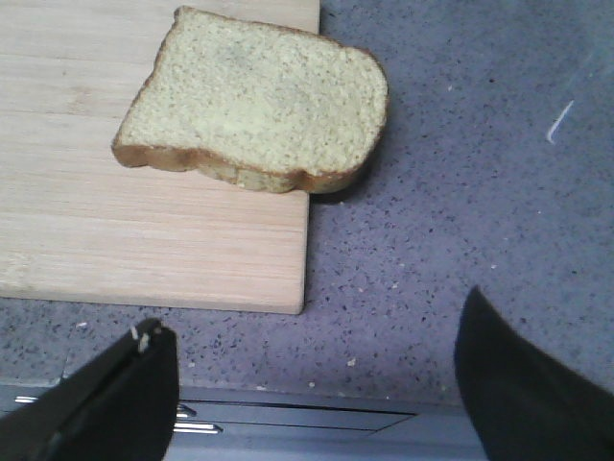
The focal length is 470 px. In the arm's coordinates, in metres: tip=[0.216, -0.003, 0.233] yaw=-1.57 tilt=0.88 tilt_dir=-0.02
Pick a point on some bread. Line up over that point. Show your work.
Bread: pixel (254, 101)
Going straight down, the gripper lands at: (312, 419)
Gap right in the image ≈ -0.031 m
Gap up in the image ≈ 0.166 m
Image right, in the arm's axes = (cos(yaw), sin(yaw)) = (cos(-1.57), sin(-1.57)) = (0.001, -1.000)
Image up, in the arm's axes = (-sin(yaw), cos(yaw)) = (1.000, 0.001)
Move = gap right * image right + gap up * image up = -0.031 * (0.001, -1.000) + 0.166 * (1.000, 0.001) = (0.166, 0.031) m
Target = tip + move = (0.216, -0.003) + (0.166, 0.031) = (0.382, 0.028) m
Length of the move = sqrt(0.166^2 + 0.031^2) = 0.169 m
Lined up to begin with (within 0.02 m)? 0.169 >= 0.02, so no
